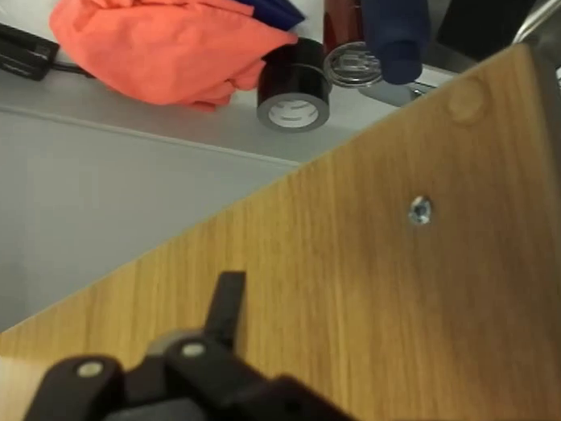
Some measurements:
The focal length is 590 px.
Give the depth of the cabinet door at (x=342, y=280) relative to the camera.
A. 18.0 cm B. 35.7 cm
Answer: A. 18.0 cm
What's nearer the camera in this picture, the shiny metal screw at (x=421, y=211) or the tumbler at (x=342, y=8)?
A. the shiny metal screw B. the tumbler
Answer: A. the shiny metal screw
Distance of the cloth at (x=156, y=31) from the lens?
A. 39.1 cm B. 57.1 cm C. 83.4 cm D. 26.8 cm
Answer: C. 83.4 cm
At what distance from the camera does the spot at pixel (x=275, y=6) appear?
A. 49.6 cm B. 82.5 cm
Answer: B. 82.5 cm
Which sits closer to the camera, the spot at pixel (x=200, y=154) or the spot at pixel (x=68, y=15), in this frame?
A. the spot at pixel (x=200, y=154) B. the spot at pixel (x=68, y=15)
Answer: B. the spot at pixel (x=68, y=15)
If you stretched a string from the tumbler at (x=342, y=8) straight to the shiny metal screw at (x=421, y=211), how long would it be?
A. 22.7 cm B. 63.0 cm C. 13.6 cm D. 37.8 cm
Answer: B. 63.0 cm
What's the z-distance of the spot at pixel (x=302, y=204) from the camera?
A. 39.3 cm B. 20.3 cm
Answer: B. 20.3 cm
